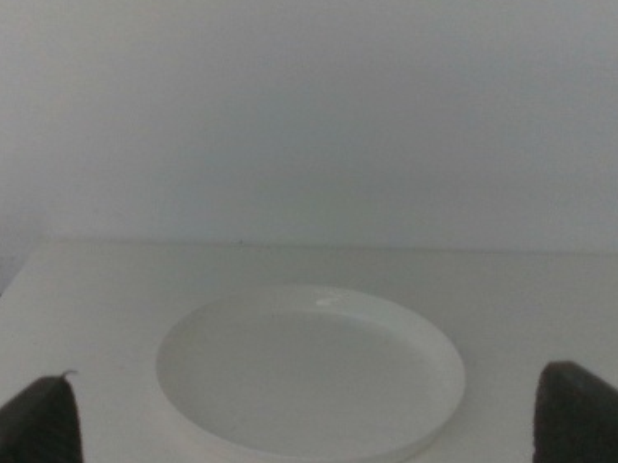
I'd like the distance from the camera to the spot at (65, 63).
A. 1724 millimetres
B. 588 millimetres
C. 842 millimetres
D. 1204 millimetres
B.
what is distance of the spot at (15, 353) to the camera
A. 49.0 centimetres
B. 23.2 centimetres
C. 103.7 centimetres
A.
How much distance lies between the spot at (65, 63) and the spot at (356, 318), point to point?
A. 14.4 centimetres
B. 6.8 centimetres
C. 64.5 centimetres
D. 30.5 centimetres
D.
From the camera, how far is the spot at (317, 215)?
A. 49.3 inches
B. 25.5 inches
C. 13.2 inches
B.
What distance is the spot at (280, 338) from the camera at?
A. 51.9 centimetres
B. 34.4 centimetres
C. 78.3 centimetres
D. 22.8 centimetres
A.
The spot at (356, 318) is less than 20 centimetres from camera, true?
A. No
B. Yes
A.
